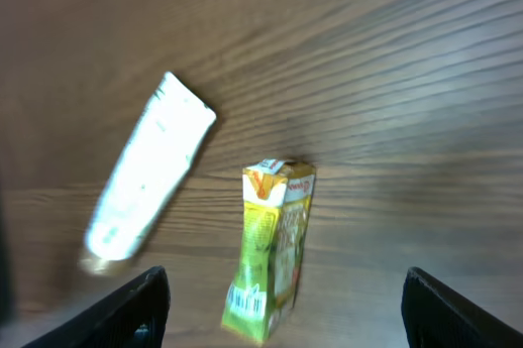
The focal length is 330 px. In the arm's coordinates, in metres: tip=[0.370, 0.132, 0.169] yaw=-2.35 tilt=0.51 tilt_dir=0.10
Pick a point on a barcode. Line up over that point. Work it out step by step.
Barcode: at (247, 299)
Where the gripper would land: (373, 188)
Gap right in the picture ≈ -0.073 m
Gap up in the picture ≈ -0.073 m
Picture right, in the arm's axes = (cos(yaw), sin(yaw)) = (cos(-2.35), sin(-2.35)) = (-0.703, -0.711)
Picture up, in the arm's axes = (-sin(yaw), cos(yaw)) = (0.711, -0.703)
Move = gap right * picture right + gap up * picture up = -0.073 * (-0.703, -0.711) + (-0.073) * (0.711, -0.703) = (-0.001, 0.103) m
New position = tip + move = (0.370, 0.132) + (-0.001, 0.103) = (0.369, 0.235) m
Distance to move = sqrt((-0.001)^2 + 0.103^2) = 0.103 m
Lined up before the move (within 0.02 m)? 0.103 >= 0.02, so no
